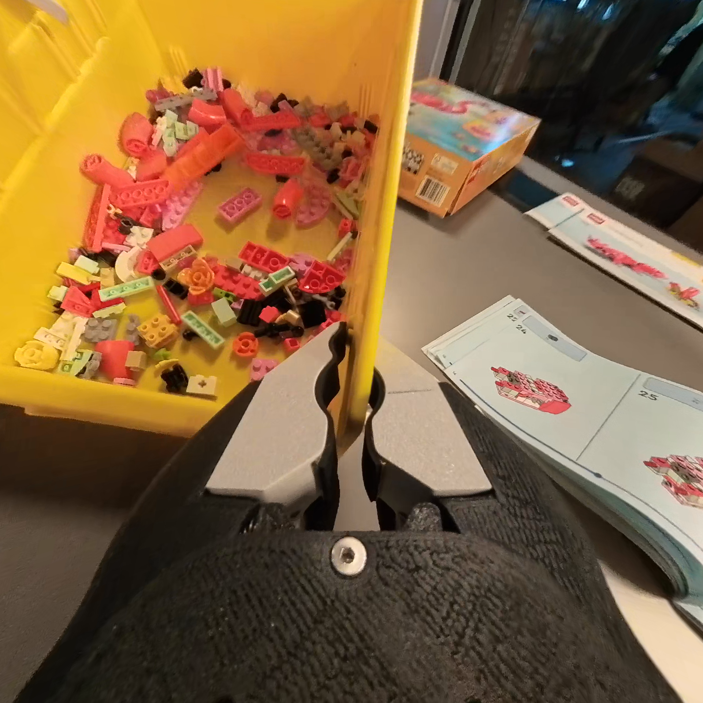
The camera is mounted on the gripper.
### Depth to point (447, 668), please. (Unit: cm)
around 3.9 cm

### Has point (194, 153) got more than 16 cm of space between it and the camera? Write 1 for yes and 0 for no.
1

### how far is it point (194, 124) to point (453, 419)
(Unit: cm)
around 29.1 cm

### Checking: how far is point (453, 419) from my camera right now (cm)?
around 8.2 cm

